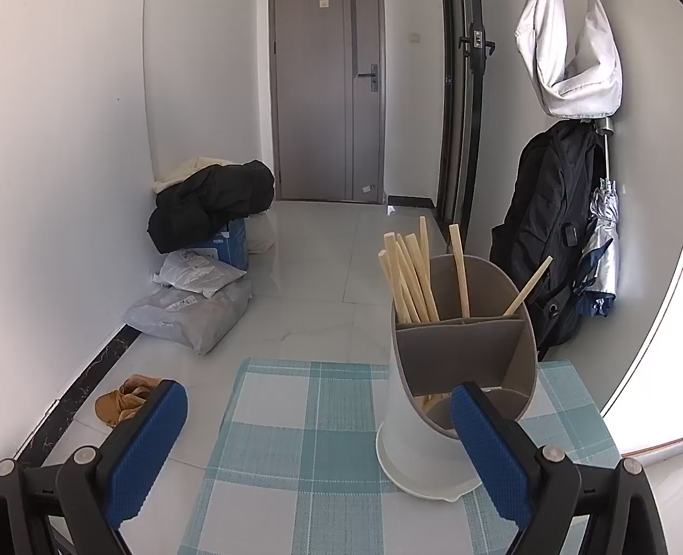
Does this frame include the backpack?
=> yes
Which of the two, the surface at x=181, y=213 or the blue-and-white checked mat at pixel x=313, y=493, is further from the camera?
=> the surface at x=181, y=213
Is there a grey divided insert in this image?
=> yes
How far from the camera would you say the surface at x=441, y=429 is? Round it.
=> about 18cm
